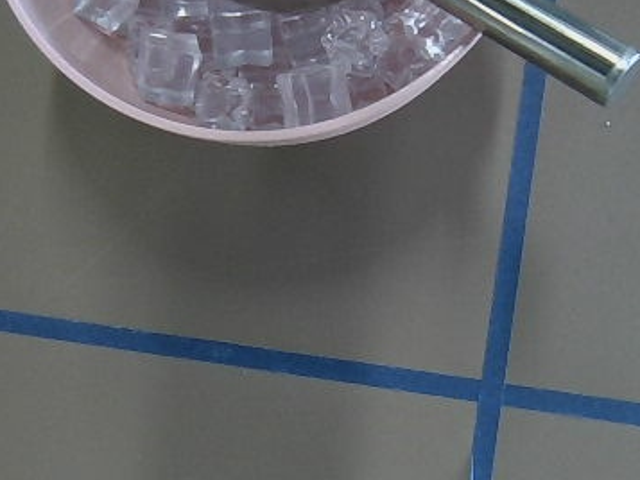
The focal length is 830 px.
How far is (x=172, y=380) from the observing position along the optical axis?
37.3cm

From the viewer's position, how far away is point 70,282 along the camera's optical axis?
38.3 centimetres

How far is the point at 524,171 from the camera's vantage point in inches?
14.54

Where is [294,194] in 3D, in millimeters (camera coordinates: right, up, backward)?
(-11, 21, -378)

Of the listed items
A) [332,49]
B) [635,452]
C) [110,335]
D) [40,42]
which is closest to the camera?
[40,42]

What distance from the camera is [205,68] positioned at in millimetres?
339

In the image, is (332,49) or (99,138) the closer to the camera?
(332,49)

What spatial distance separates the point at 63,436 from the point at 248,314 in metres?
0.10

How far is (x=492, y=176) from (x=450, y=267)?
4.5 centimetres

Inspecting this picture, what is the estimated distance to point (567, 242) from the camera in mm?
364

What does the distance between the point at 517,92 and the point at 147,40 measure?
6.38 inches

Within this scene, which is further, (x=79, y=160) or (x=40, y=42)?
(x=79, y=160)

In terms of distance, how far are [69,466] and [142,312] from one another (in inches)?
3.02

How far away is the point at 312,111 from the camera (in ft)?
1.06

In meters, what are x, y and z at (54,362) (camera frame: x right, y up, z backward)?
(-0.121, -0.056, -0.380)

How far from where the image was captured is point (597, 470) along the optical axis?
0.35m

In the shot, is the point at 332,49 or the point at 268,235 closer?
the point at 332,49

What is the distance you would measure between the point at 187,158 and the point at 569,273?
0.18 metres

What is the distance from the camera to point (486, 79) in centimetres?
37.6

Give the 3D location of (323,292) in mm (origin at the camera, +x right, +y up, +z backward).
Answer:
(2, -24, -371)

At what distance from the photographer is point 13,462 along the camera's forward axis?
0.38m

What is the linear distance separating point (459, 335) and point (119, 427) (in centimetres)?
15.8

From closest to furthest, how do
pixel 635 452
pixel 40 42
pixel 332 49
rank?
pixel 40 42 → pixel 332 49 → pixel 635 452
